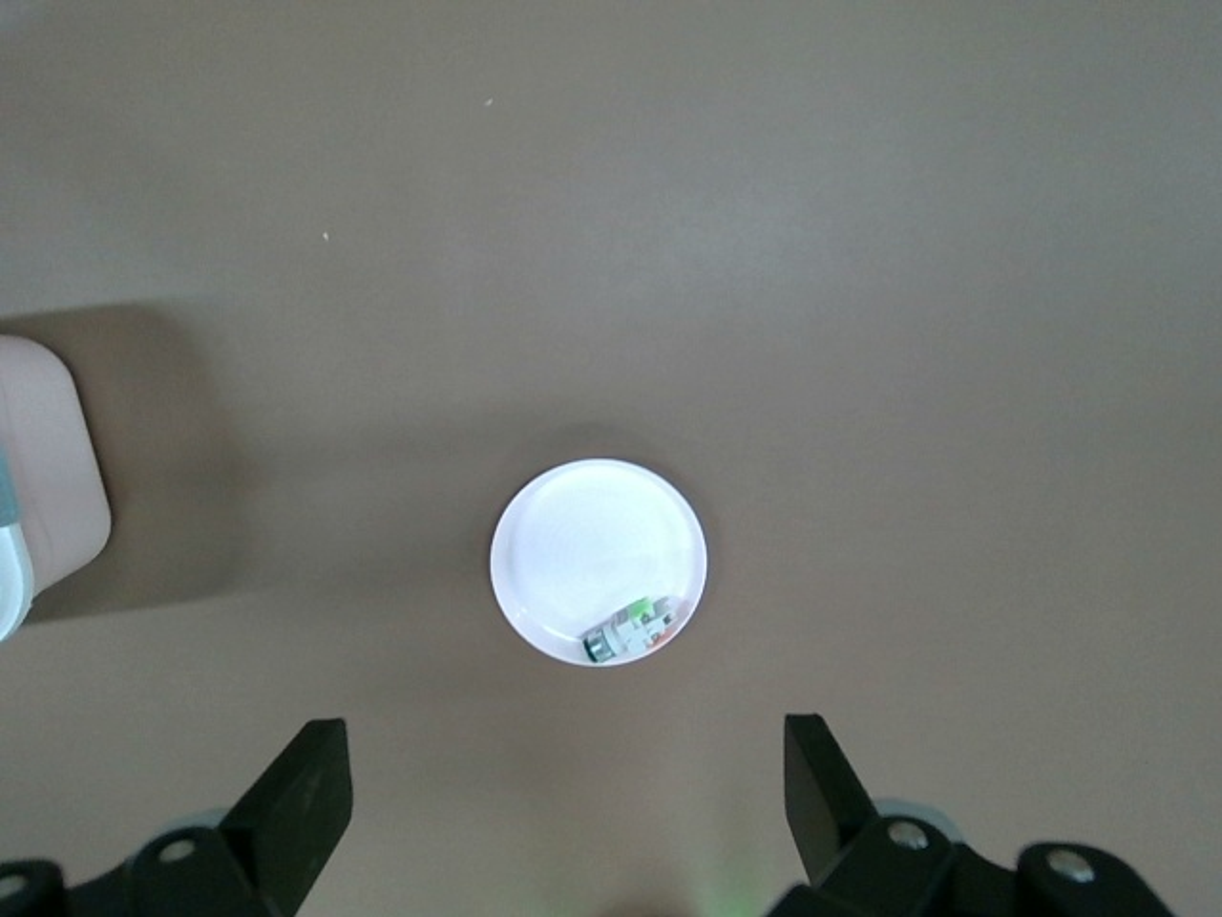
What would you say the width of the pink plate is? In metres, please. Number only.
0.187
Work out how far the small silvery-green component is from the camera's viewpoint. In metres, please. Number only.
0.628
I'd like the distance from the camera to the white box. In metres, please. Number only.
0.531
